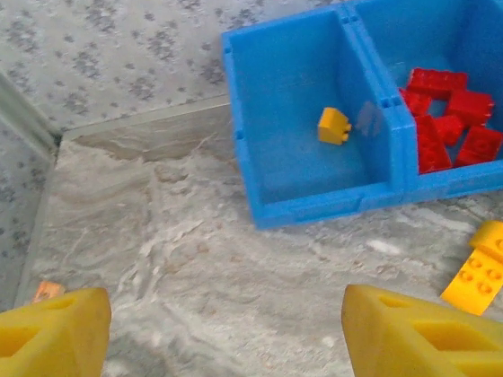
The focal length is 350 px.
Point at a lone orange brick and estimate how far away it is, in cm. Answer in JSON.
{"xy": [334, 126], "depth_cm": 43.5}
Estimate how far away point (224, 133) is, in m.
0.510
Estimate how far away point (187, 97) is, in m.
0.572
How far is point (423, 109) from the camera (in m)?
0.424
